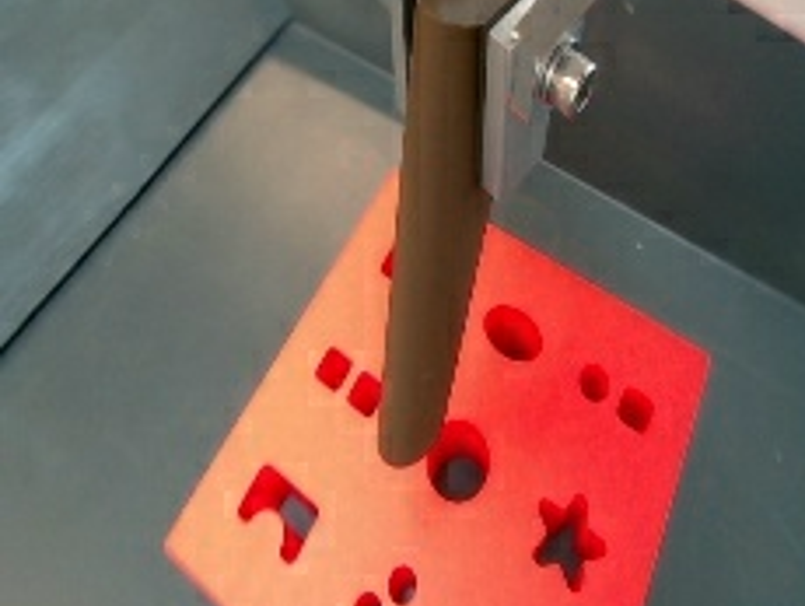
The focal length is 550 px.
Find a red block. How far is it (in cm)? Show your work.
Position in the image: (523, 548)
Endpoints: (264, 378), (645, 601)
Apparent span = √((645 − 264)² + (601 − 378)²) = 441 px
Physical span ≈ 23.0 cm
Depth = focal length × physical span ÷ apparent span = 550 × 23.0 ÷ 441 = 28.7 cm
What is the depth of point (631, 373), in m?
0.32
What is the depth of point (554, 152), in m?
0.45
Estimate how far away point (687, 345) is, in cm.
32.8
